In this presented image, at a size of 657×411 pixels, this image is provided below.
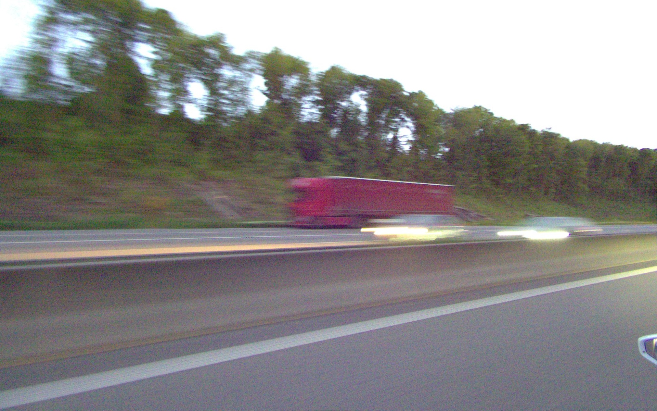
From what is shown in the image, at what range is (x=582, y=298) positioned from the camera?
581 centimetres

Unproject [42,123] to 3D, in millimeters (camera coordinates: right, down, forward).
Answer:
(-34930, -9847, 40823)

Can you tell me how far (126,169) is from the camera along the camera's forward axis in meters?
41.6

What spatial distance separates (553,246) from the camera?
321 inches

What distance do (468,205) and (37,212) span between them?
70.3 m

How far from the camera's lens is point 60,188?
33.3 m

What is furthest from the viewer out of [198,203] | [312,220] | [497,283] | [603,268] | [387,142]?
[387,142]

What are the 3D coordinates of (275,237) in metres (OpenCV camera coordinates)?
(-3.05, 1.55, 18.50)

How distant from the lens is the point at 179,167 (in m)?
46.5

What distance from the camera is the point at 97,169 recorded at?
35.9 meters

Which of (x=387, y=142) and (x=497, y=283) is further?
(x=387, y=142)

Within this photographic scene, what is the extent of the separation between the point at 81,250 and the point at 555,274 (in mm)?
14579

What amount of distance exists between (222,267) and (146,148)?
1793 inches

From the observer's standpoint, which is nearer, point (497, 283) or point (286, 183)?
point (497, 283)

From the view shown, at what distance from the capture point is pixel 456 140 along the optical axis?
79777 millimetres

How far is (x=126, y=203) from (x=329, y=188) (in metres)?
21.8

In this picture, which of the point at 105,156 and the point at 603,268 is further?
the point at 105,156

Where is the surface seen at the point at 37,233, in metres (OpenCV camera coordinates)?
(-15.31, 1.27, 17.55)

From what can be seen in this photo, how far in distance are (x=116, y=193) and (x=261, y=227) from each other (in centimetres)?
1980

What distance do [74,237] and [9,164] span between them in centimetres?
2921

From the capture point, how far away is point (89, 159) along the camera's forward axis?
3784cm

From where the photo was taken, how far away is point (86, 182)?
35321 mm

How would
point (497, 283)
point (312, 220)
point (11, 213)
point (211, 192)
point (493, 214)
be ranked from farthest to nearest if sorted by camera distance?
point (493, 214), point (211, 192), point (11, 213), point (312, 220), point (497, 283)
